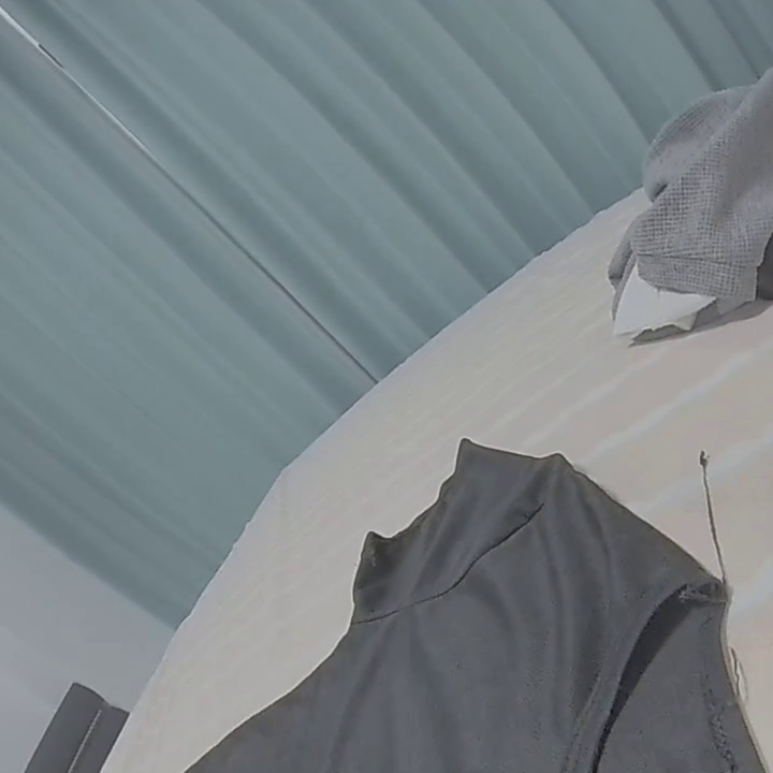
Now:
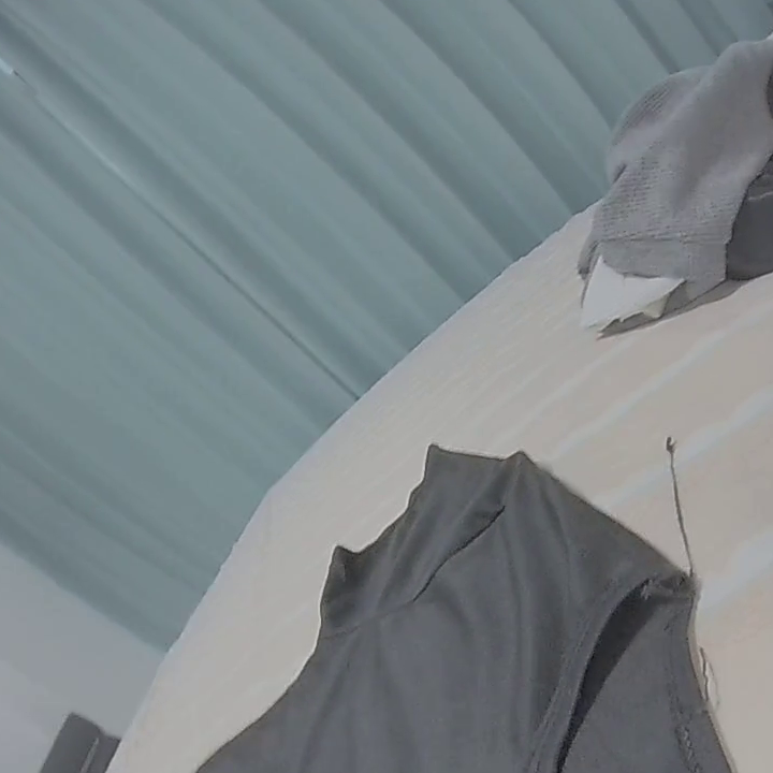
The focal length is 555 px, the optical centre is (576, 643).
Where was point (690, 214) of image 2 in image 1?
[726, 235]
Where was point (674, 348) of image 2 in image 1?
[706, 363]
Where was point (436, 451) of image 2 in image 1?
[468, 446]
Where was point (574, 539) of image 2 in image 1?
[614, 542]
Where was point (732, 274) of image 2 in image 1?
[762, 294]
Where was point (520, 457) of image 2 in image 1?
[557, 460]
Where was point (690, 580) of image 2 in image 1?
[723, 587]
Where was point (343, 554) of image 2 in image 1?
[374, 540]
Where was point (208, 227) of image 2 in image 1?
[233, 205]
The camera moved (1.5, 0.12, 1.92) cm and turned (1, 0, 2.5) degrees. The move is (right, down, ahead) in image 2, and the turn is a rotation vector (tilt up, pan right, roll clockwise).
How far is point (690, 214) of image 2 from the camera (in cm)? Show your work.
In image 1: (726, 235)
Lens distortion: too large to triangulate
Depth by eye ≈ 26.0 cm
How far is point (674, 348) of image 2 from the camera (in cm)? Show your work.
In image 1: (706, 363)
Lens distortion: too large to triangulate
Depth by eye ≈ 28.7 cm
